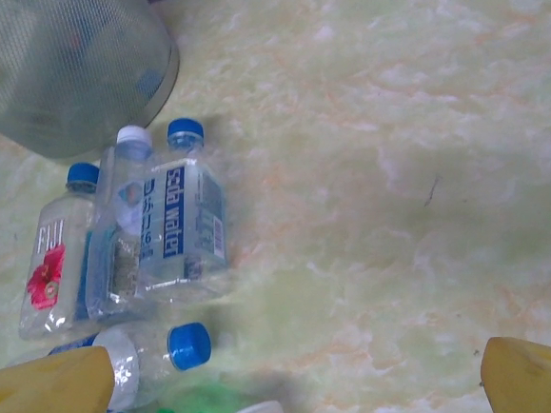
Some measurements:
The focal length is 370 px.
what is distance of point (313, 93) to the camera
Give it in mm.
354 mm.

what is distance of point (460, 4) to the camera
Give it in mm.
338 mm.

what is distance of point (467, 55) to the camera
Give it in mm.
313 mm.

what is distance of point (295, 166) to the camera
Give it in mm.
327 mm.

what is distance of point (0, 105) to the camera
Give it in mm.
330 mm.

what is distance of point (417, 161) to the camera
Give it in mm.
290 mm.

